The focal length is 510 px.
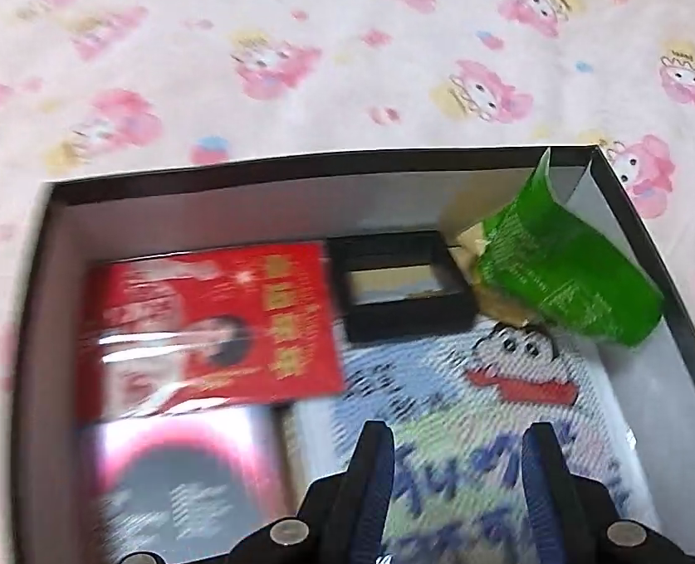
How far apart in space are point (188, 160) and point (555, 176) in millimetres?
252

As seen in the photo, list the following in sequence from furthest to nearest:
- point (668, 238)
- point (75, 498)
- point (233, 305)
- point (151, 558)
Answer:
point (668, 238)
point (233, 305)
point (75, 498)
point (151, 558)

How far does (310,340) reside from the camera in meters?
0.25

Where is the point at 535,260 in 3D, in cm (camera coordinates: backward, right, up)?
(-22.0, 8.5, 1.0)

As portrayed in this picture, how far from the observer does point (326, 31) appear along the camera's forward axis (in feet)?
1.48

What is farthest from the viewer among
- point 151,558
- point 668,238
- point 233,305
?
point 668,238

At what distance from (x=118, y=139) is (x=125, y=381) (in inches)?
8.36

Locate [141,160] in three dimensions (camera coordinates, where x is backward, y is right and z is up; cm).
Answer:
(-35.2, -15.6, 8.9)

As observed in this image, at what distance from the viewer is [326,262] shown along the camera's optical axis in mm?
279

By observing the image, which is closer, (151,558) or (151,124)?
(151,558)

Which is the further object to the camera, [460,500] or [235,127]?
[235,127]

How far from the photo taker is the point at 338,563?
0.244 feet

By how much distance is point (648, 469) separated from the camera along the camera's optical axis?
226 mm

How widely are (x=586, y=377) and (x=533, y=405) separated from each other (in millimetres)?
40

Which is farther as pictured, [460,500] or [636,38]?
[636,38]

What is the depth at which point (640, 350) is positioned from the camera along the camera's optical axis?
23.4 centimetres

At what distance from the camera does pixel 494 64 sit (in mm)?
442

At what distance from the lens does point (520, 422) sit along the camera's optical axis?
238mm

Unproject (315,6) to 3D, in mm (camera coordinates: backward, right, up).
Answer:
(-477, -45, 284)

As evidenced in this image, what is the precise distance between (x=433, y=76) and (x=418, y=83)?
1.7 centimetres

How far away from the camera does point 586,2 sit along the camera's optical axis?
1.518 ft

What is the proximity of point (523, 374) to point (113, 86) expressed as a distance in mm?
399

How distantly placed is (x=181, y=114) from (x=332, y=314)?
0.23 metres
